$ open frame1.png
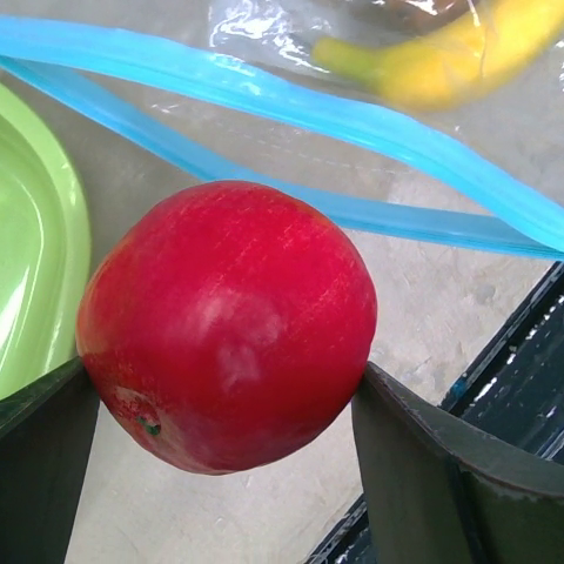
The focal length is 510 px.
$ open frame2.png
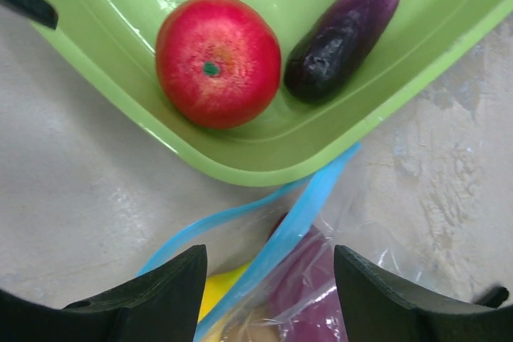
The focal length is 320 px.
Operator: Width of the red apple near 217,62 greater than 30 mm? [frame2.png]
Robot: yes
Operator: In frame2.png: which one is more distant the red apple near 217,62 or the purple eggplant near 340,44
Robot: the purple eggplant
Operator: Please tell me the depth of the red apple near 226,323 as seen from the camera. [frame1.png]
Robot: 109 mm
